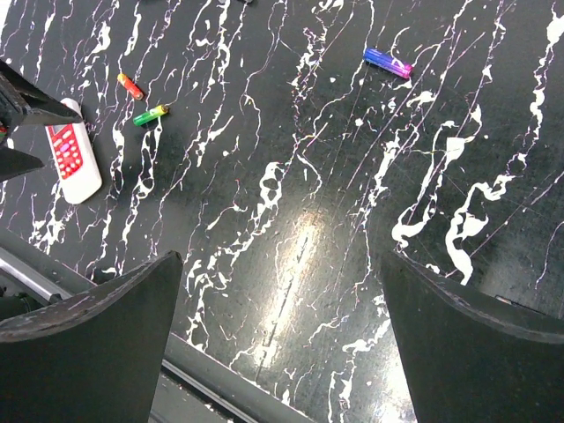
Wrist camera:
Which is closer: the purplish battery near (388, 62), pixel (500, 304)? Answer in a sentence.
Of the purplish battery near (388, 62) and pixel (500, 304), the shallower in depth is pixel (500, 304).
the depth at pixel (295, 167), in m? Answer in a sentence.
From the viewpoint of this photo, pixel (295, 167) is 0.320 metres away.
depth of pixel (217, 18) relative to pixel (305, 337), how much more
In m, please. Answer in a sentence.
From the viewpoint, pixel (217, 18) is farther than pixel (305, 337) by approximately 0.067 metres.
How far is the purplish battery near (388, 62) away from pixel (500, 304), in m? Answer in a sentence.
The Euclidean distance from the purplish battery near (388, 62) to pixel (500, 304) measures 0.250 metres.
